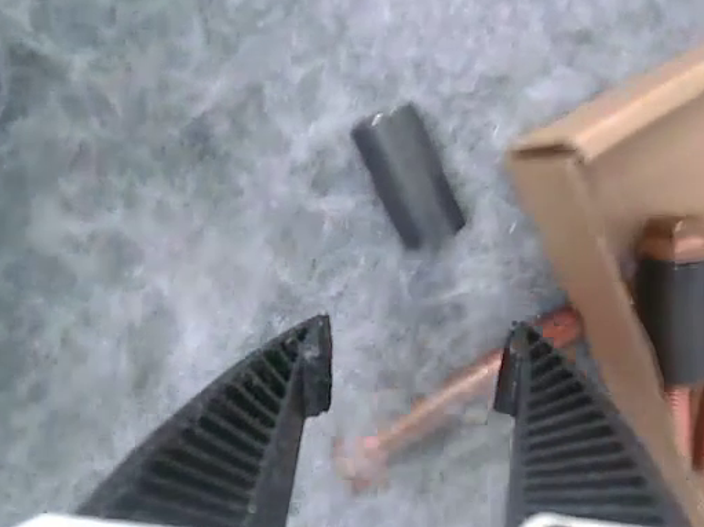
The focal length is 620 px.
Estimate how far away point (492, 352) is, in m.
0.179
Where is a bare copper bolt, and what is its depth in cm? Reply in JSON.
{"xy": [453, 405], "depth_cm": 17.9}
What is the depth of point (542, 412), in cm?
10.2
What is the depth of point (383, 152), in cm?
15.5
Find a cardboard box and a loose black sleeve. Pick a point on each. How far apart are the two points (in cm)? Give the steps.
Cardboard box: at (626, 130), depth: about 13.5 cm
Loose black sleeve: at (408, 176), depth: about 15.5 cm
Gap across the image: about 4.7 cm
Depth gap = 15.5 - 13.5 = 2.0 cm
Total distance = sqrt(gap across the image^2 + depth gap^2) = sqrt(4.7^2 + 2.0^2) = 5.1 cm
